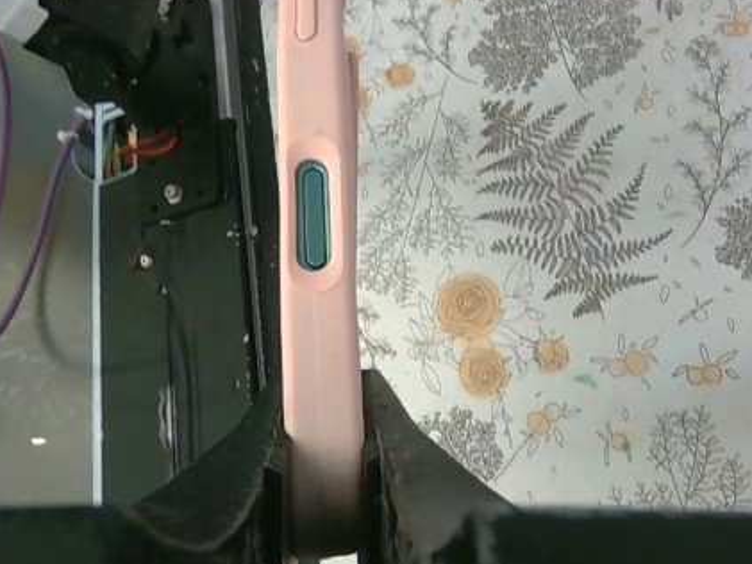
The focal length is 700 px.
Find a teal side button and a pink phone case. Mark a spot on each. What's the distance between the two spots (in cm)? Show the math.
Teal side button: pixel (313, 188), depth ≈ 11.5 cm
Pink phone case: pixel (317, 129), depth ≈ 11.7 cm
Offset in the image plane ≈ 1.0 cm
Depth offset = 11.7 - 11.5 = 0.2 cm
Straight-line distance = √(offset in the image plane² + depth offset²) = √(1.0² + 0.2²) = 1.0 cm
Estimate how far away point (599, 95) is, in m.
0.424
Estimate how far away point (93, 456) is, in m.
0.489
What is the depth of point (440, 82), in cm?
47.0
